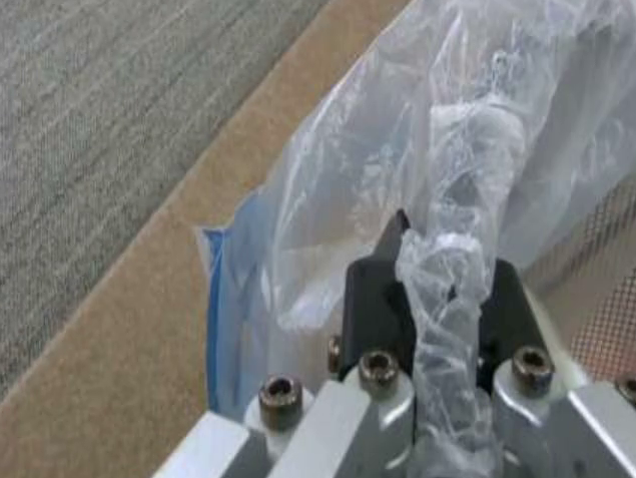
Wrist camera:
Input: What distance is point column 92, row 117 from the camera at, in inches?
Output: From where the picture was taken, point column 92, row 117 is about 25.5 in away.
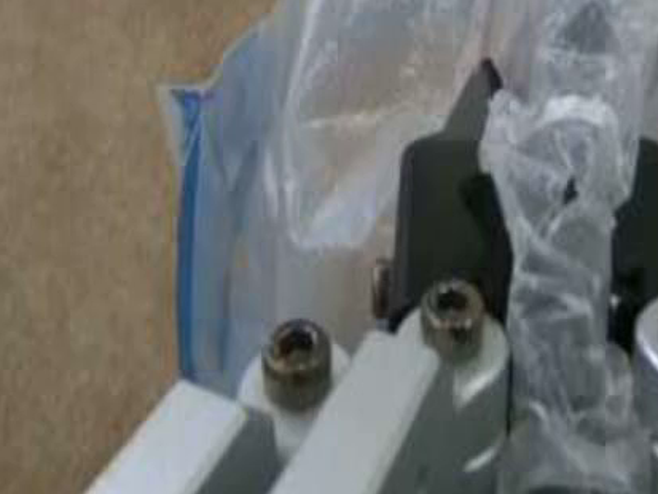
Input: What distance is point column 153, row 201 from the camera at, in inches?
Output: From where the picture was taken, point column 153, row 201 is about 23.6 in away.
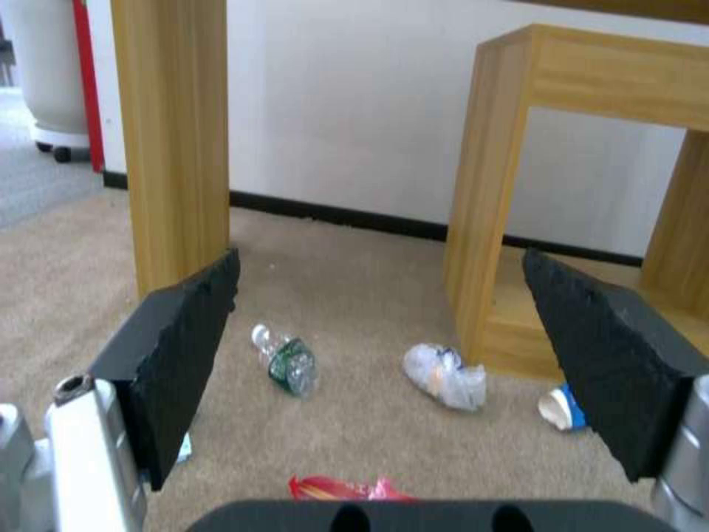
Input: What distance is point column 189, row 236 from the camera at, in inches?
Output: From where the picture was taken, point column 189, row 236 is about 32.9 in away.
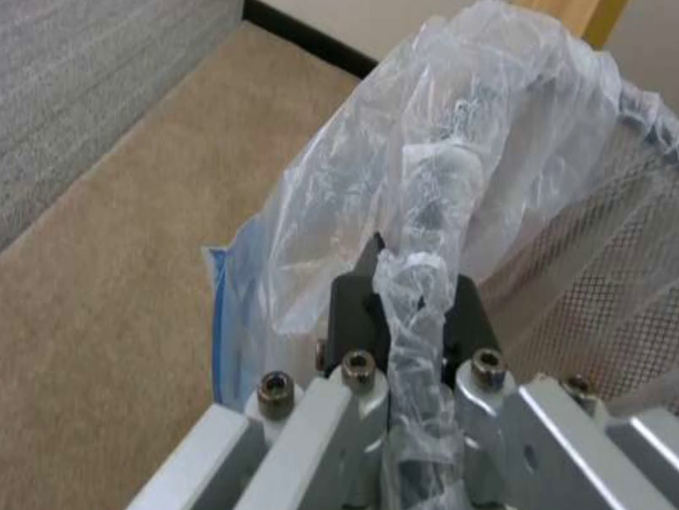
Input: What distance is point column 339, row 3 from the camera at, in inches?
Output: From where the picture was taken, point column 339, row 3 is about 41.1 in away.
